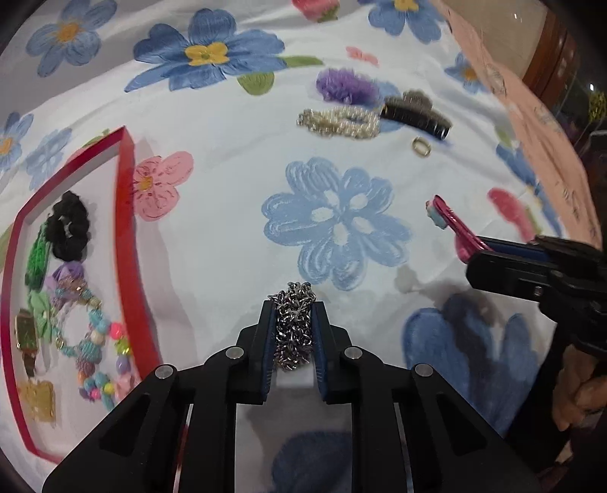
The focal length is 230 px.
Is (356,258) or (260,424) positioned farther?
(356,258)

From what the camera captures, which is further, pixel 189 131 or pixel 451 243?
pixel 189 131

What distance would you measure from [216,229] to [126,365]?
0.111m

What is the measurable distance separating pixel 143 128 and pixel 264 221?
7.66 inches

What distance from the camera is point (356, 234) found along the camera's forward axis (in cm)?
16.2

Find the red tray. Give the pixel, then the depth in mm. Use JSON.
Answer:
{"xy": [127, 228], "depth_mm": 136}

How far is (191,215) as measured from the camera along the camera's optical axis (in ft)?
0.523

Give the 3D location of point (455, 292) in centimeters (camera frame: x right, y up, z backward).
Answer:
(11.4, -3.1, -13.3)

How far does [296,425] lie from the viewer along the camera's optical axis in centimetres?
9.5

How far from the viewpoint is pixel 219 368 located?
0.069m

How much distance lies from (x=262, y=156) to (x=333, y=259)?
0.106m

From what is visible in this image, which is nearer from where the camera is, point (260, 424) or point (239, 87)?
point (260, 424)

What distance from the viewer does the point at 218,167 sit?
0.179m

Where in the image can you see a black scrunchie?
[70,231]

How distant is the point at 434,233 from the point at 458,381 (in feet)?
0.381

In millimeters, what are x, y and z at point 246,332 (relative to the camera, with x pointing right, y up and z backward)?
(-20, -36, -95)

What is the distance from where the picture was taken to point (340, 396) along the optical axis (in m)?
0.066

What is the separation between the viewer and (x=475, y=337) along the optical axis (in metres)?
0.116

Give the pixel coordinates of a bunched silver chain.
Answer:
[293,326]

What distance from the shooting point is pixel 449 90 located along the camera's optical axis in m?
0.346

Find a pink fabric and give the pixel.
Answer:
[531,114]
